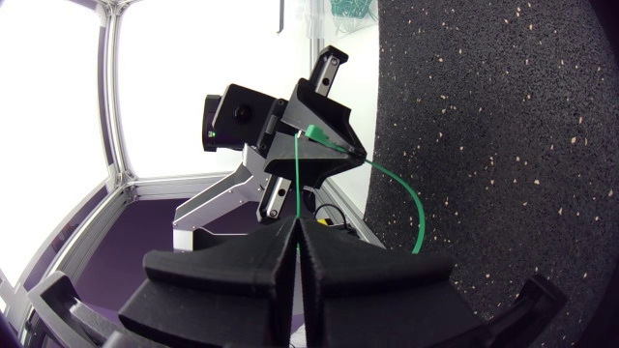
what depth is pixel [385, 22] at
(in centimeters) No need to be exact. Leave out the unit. 32
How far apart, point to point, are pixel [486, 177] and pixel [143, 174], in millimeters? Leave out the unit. 950
